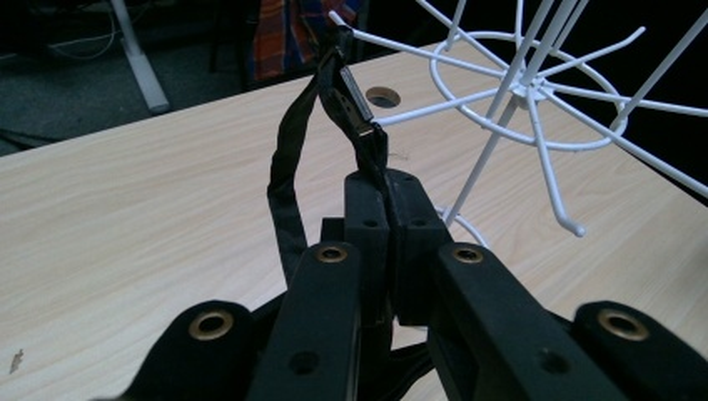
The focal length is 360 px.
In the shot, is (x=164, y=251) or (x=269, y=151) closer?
(x=164, y=251)

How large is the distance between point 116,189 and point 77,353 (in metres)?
0.159

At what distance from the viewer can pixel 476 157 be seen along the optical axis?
1.525ft

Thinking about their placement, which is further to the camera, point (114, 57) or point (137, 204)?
point (114, 57)

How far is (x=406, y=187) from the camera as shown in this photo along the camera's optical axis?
10.6cm

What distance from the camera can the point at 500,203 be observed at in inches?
16.56

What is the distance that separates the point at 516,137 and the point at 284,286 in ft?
0.763

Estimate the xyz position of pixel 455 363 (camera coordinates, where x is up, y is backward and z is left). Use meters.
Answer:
(-0.032, -0.072, -0.020)

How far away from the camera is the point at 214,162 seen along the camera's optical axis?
0.398 m

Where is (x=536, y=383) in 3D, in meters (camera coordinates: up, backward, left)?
(-0.024, -0.047, -0.024)

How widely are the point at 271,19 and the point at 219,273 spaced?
106.9 cm

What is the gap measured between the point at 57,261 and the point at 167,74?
150.9 cm

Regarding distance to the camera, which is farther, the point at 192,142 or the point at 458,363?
the point at 192,142

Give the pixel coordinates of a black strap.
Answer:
(334, 107)

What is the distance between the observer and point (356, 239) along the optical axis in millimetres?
85

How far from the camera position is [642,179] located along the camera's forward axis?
0.486 meters

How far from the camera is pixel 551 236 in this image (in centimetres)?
39.9

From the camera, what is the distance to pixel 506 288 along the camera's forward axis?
66 mm
